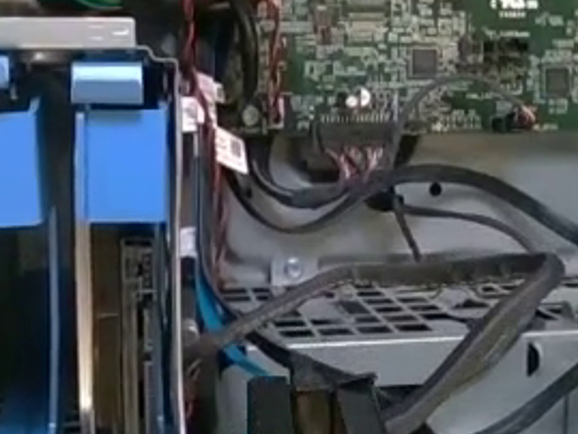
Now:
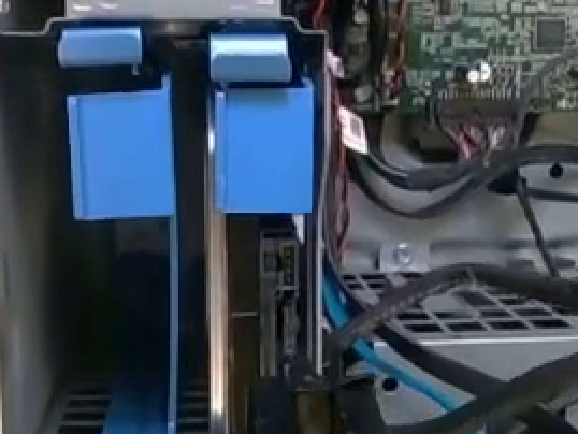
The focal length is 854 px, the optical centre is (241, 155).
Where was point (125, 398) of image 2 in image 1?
[15, 402]
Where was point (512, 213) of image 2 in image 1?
[391, 229]
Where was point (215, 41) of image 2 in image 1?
[76, 68]
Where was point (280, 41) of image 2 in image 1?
[135, 68]
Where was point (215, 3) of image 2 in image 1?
[77, 34]
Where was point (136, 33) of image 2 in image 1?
[4, 61]
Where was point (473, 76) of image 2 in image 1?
[353, 101]
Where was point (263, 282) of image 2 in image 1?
[124, 286]
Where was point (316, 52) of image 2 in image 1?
[169, 78]
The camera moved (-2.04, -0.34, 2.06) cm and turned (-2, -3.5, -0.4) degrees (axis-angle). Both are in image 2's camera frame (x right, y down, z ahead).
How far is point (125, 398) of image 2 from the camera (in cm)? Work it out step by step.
Match in image 1: (15, 402)
Lens distortion: small
Without the rotation = (15, 402) rotated by (2, 3.5, 0.4) degrees = (70, 365)
Disparity in x = 70 - 125 = -55 px
Pixels from centre = 70 - 241 = -171 px
Depth = (focal length * move right - pixels from centre * move ahead) / disparity = (854 * (-2.04) - (-171) * 2.06) / (-55) = (-1742.16 - (-352.26)) / (-55) = -1389.9 / (-55) = 25.3 cm
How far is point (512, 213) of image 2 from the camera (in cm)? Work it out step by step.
Match in image 1: (391, 229)
Lens distortion: small
Without the rotation = (391, 229) rotated by (2, 3.5, 0.4) degrees = (445, 201)
Disparity in x = 445 - 512 = -67 px
Pixels from centre = 445 - 241 = 204 px
Depth = (focal length * move right - pixels from centre * move ahead) / disparity = (854 * (-2.04) - 204 * 2.06) / (-67) = (-1742.16 - 420.24) / (-67) = -2162.4 / (-67) = 32.3 cm
